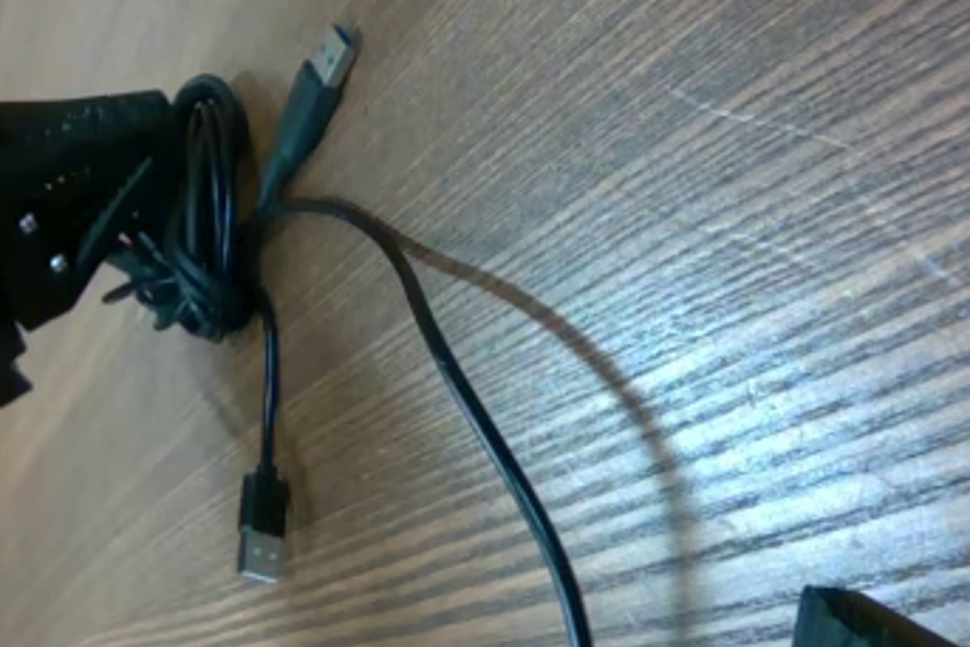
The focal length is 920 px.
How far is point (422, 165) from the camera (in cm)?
21.3
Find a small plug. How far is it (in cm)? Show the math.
Pixel: (261, 490)
Edge pixels: (260, 580), (266, 465)
Size in the image = √((266 - 260)² + (580 - 465)²) = 115 px
Actual size ≈ 3.5 cm
Distance = focal length × actual size / size in the image = 920 × 3.5 / 115 = 28.0 cm
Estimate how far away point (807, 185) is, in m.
0.130
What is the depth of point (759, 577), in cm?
13.4
